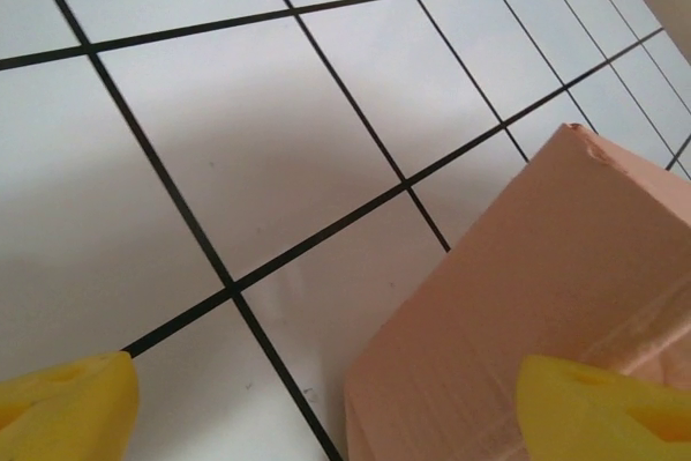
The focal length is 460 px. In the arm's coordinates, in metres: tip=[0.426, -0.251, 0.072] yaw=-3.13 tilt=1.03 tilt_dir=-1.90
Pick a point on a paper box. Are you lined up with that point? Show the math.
Paper box: at (573, 266)
Spot straight below the gripper: (230, 400)
Gap right in the image ≈ 0.035 m
Gap up in the image ≈ 0.020 m
Image right, in the arm's axes = (cos(yaw), sin(yaw)) = (cos(-3.13), sin(-3.13)) = (-1.000, -0.012)
Image up, in the arm's axes = (-sin(yaw), cos(yaw)) = (0.012, -1.000)
Move = gap right · image right + gap up · image up = 0.035 · (-1.000, -0.012) + 0.020 · (0.012, -1.000) = (-0.035, -0.020) m
Target = tip + move = (0.426, -0.251) + (-0.035, -0.020) = (0.391, -0.271) m
Length of the move = √((-0.035)² + (-0.020)²) = 0.040 m
Lined up (within 0.02 m)? 0.040 ≥ 0.02, so no
